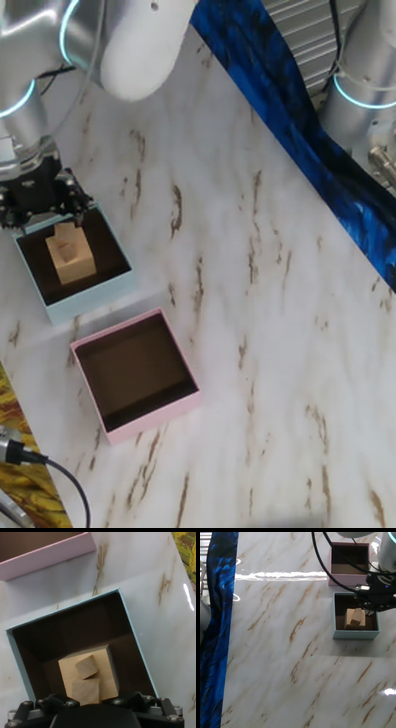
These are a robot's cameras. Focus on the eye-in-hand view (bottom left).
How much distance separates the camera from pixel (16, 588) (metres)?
0.359 metres
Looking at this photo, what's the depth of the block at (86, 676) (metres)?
0.276 metres
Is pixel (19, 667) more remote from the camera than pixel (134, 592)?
no
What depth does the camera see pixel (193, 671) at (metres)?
0.337 metres
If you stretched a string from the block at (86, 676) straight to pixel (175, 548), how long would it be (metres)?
0.209 metres
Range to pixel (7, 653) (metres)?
0.365 metres
